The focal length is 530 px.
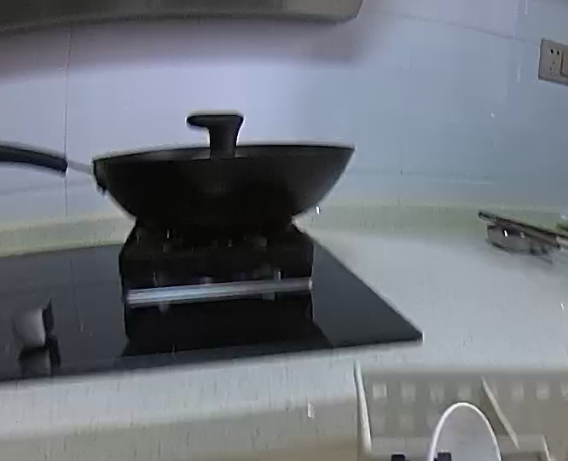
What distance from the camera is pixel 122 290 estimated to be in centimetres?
58.8

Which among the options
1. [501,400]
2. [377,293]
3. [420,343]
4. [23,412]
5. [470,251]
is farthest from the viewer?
[470,251]

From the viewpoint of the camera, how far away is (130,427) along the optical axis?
1.067ft

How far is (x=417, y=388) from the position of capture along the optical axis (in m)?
0.28

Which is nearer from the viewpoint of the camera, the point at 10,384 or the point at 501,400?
the point at 501,400

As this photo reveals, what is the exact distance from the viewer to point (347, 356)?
1.358ft

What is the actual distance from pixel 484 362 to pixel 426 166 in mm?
633

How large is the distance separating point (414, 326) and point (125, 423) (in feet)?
0.93

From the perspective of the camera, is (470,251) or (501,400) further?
(470,251)

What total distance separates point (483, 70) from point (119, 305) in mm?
797

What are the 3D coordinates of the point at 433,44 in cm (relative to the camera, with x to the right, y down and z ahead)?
(25.9, -36.1, 93.1)

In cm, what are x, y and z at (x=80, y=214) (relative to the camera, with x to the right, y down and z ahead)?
(-35.8, -4.2, 87.8)

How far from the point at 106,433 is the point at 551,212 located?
40.37 inches

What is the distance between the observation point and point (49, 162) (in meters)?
0.55

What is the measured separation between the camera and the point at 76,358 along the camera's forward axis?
411 mm

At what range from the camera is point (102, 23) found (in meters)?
0.82

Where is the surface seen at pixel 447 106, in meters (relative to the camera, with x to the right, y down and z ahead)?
(0.298, -0.245, 0.960)

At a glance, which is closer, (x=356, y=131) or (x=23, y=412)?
(x=23, y=412)

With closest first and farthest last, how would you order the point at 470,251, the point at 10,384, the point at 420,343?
the point at 10,384 < the point at 420,343 < the point at 470,251

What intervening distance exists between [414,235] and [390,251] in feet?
0.48

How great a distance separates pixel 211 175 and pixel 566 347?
368 millimetres

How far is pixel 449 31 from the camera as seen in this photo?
929mm

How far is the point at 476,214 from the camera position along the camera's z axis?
1.01 metres
